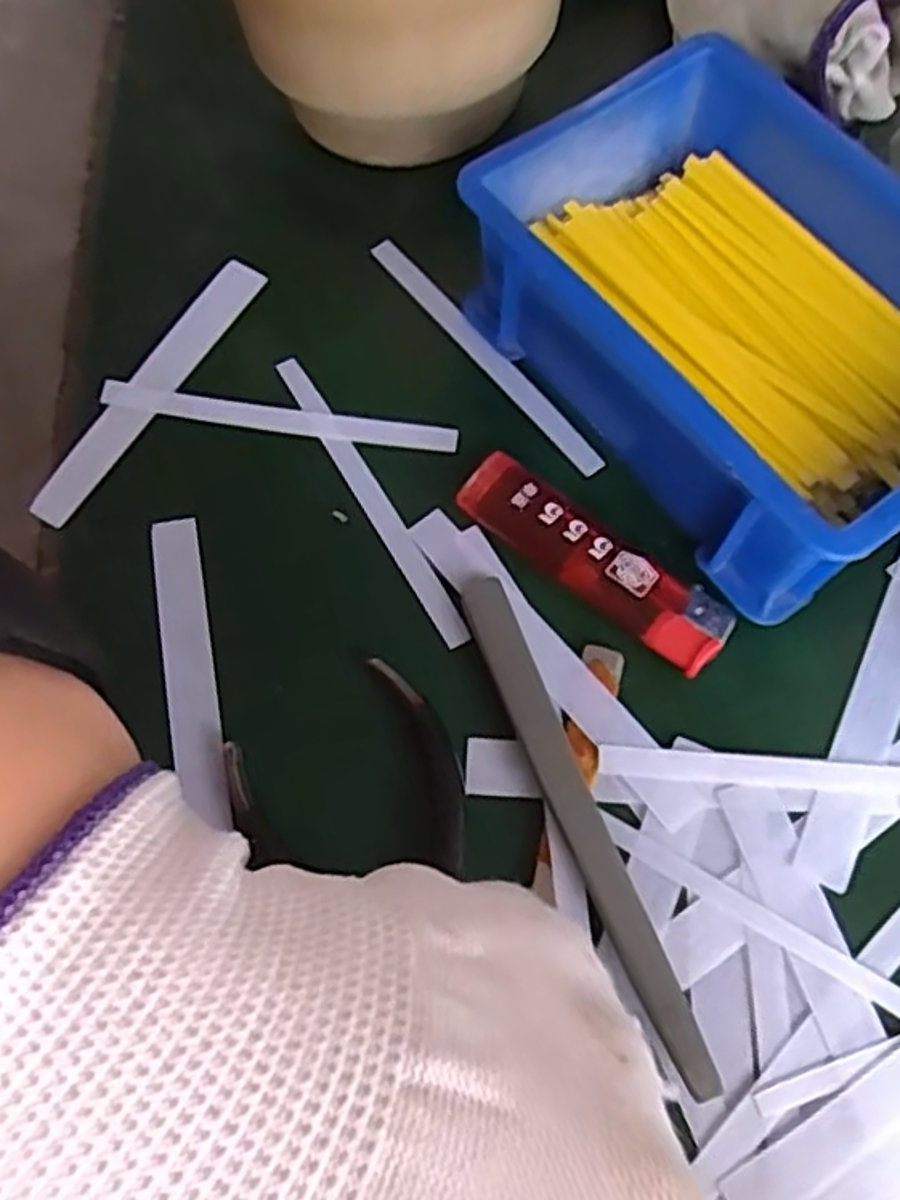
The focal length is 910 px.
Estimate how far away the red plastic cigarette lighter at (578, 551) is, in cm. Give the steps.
Endpoints: (470, 475), (719, 653)
Physical size ≈ 8.5 cm
Apparent size = sqrt((719 - 470)^2 + (653 - 475)^2) = 306 px
Distance from the camera = focal length * physical size / apparent size = 910 * 8.5 / 306 = 25.3 cm
